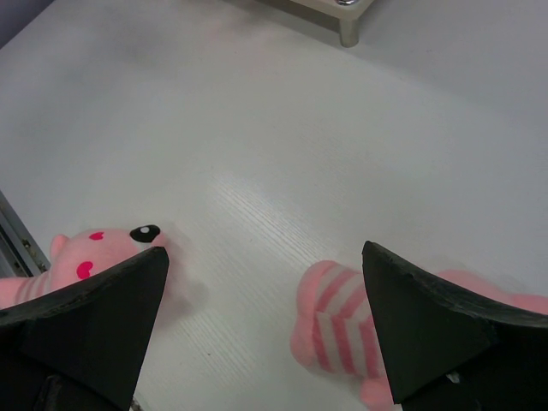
Operator: Checking: how far is the spot at pixel (47, 283) from my camera right now? Reply in plain English.
Robot: From the look of it, the spot at pixel (47, 283) is 327 mm from the camera.
Operator: What's the depth to the spot at pixel (411, 292)? Reply in plain English.
Robot: The spot at pixel (411, 292) sits 94 mm from the camera.
Operator: Is the spot at pixel (151, 159) more than 1000 mm from where the picture was taken?
Robot: No.
Operator: camera to the spot at pixel (223, 322) distance pls
Reply in plain English.
Robot: From the viewpoint of this photo, the spot at pixel (223, 322) is 346 mm away.
Operator: What's the straight distance from the spot at pixel (12, 166) over to the spot at pixel (106, 261)? Reply in plain English.
Robot: Measured in 3D, the distance from the spot at pixel (12, 166) to the spot at pixel (106, 261) is 322 mm.
Operator: Please give distance of the spot at pixel (223, 322) from the spot at pixel (411, 292). Reply in plain English.
Robot: The spot at pixel (411, 292) lies at a distance from the spot at pixel (223, 322) of about 283 mm.
